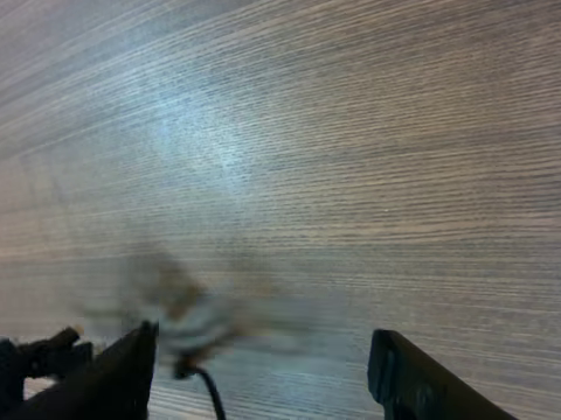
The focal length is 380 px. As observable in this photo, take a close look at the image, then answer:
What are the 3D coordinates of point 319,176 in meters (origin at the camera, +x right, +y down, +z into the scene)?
(0.024, -0.020, 0.233)

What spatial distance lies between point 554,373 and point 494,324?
0.123 ft

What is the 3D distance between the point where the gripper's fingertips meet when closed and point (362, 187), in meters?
0.147

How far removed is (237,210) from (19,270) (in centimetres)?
27.9

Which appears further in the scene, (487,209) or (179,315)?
(179,315)

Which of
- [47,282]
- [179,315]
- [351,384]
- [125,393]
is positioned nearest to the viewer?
[125,393]

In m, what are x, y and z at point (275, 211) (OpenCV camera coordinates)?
(-0.004, 0.001, 0.250)

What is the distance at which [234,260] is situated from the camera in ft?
0.893

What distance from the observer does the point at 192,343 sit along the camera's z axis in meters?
0.308

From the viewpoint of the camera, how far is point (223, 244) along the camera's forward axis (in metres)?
0.273

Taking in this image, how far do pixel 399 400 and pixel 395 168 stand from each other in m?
0.153

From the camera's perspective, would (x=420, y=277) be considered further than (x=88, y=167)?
No

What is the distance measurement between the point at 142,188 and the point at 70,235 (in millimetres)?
103

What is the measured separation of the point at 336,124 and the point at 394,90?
0.119 feet

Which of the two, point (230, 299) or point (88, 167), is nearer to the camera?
point (230, 299)

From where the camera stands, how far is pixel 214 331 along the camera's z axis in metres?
0.295

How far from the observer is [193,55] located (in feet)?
0.813

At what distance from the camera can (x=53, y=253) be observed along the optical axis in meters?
0.354

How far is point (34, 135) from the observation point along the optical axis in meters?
0.328

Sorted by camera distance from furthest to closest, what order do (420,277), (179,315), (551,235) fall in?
(179,315) → (420,277) → (551,235)

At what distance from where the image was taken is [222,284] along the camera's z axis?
0.281 meters

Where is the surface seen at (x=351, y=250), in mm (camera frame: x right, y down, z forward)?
(43, 25, 236)

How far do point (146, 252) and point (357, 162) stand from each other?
0.608ft

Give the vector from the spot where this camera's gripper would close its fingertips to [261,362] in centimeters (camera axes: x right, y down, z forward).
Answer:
(-1.1, 8.0, 18.9)

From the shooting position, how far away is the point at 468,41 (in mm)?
187

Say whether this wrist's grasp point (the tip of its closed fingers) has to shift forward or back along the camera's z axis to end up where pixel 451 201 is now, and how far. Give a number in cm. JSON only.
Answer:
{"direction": "forward", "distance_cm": 11.2}

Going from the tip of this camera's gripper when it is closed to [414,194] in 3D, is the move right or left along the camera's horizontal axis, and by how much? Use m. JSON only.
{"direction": "right", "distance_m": 0.078}
